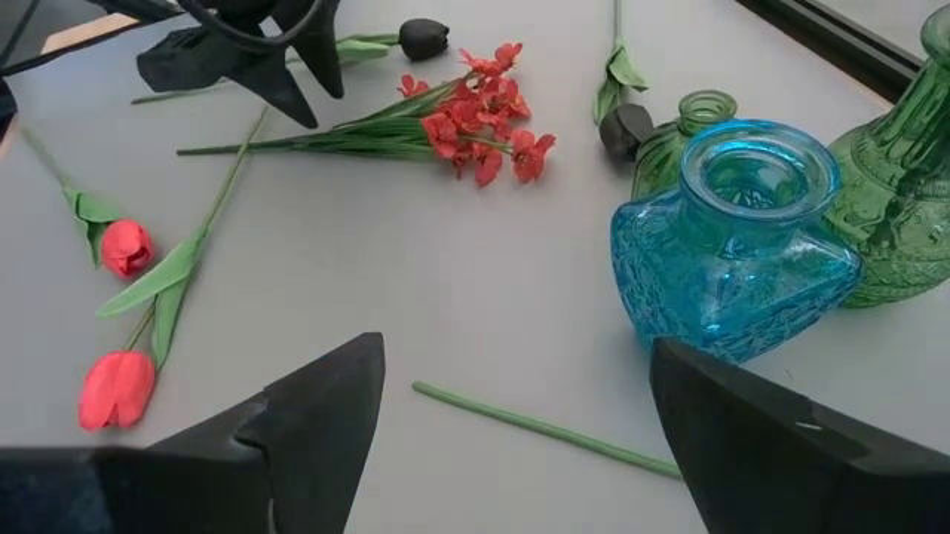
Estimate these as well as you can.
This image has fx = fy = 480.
Is there more horizontal room between the blue vase at pixel (734, 272) and the left edge of the photo than between it and the right edge?
A. no
B. yes
B

Imagine looking back at the camera from the far side of the scene. Would the green vase at pixel (888, 214) be on your right or left compared to the blue vase at pixel (734, 272)?
A. left
B. right
A

With respect to the green vase at pixel (888, 214), does a rightward slide of the gripper in the camera image move it toward it or away from it?
A. away from it
B. toward it
B

